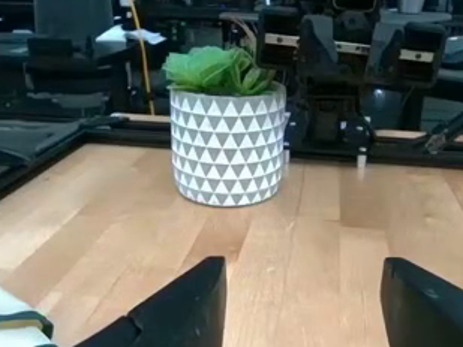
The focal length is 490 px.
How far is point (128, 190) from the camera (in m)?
0.593
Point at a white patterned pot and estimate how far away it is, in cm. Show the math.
Position in the image: (225, 127)
Opposite edges: (173, 145), (282, 145)
Size in pixels = 282 - 173 = 109 px
Actual size ≈ 12.5 cm
Distance from the camera = focal length × actual size / size in pixels = 490 × 12.5 / 109 = 56.2 cm
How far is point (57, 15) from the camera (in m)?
2.853
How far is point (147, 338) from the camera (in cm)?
6.9
